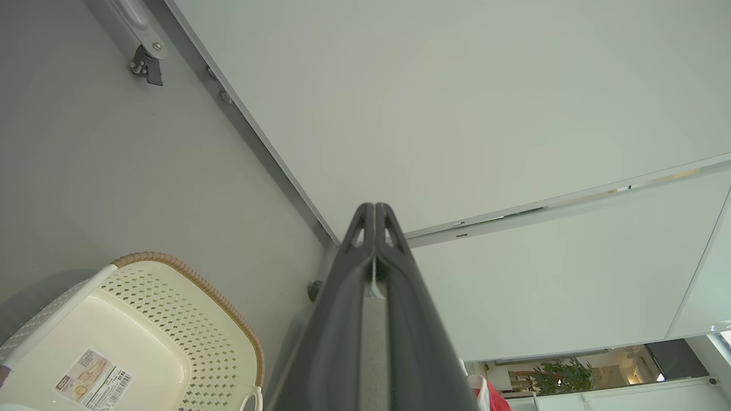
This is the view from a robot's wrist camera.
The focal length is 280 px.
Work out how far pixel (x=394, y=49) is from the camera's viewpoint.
584mm
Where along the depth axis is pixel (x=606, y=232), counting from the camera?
826mm
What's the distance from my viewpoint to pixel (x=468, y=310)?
1150mm
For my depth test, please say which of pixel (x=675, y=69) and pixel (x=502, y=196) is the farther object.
pixel (x=502, y=196)
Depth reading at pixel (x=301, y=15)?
557mm
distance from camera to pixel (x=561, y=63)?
569mm
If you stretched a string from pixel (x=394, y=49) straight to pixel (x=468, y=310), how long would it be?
1029mm
